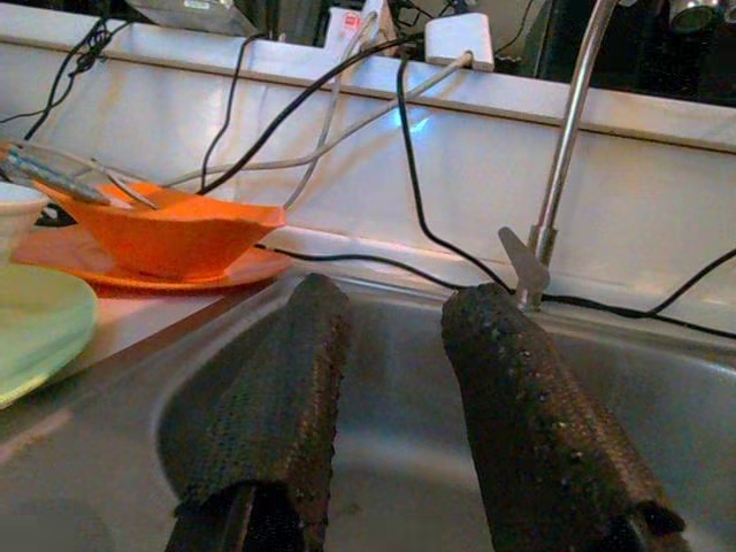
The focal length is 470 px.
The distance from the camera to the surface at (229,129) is 0.538 m.
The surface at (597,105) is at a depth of 0.472 m.
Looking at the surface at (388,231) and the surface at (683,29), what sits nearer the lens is the surface at (683,29).
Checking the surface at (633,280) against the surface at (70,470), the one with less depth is the surface at (70,470).
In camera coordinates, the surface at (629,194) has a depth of 0.506 m.
